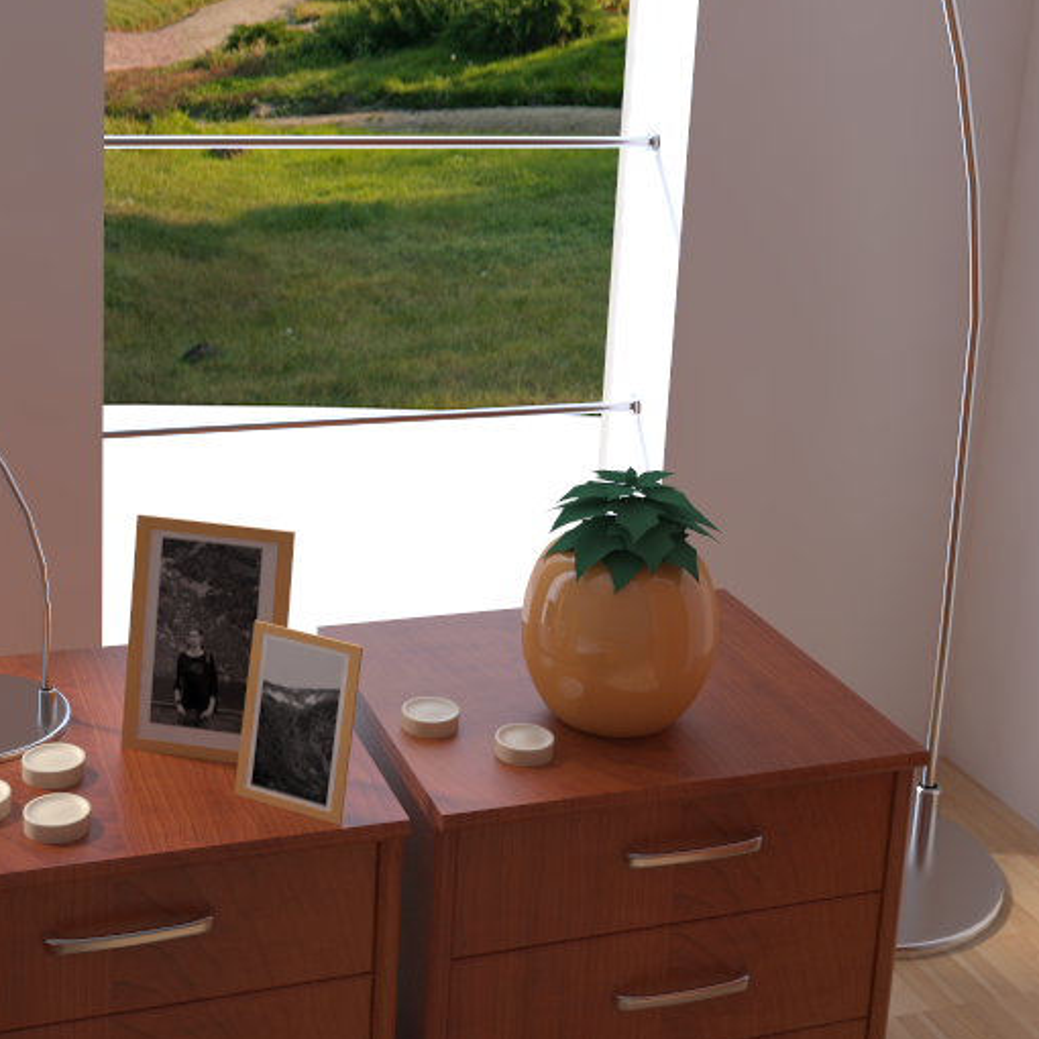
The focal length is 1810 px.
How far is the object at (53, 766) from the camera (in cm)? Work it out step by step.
Endpoints: (21, 765), (84, 765)
Actual size ≈ 5.0 cm
Apparent size = 84 − 21 = 63 px
Distance = focal length × actual size / apparent size = 1810 × 5.0 / 63 = 143.7 cm
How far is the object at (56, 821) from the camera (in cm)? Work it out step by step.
Endpoints: (22, 818), (91, 818)
Actual size ≈ 5.1 cm
Apparent size = 91 − 22 = 69 px
Distance = focal length × actual size / apparent size = 1810 × 5.1 / 69 = 133.8 cm
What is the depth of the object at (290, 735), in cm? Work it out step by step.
Endpoints: (311, 633), (289, 810)
Actual size ≈ 13.7 cm
Apparent size = √((311 − 289)² + (810 − 633)²) = 178 px
Distance = focal length × actual size / apparent size = 1810 × 13.7 / 178 = 139.3 cm
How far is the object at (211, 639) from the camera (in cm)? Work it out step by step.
Endpoints: (208, 523), (208, 760)
Actual size ≈ 19.2 cm
Apparent size = 760 − 523 = 237 px
Distance = focal length × actual size / apparent size = 1810 × 19.2 / 237 = 146.6 cm
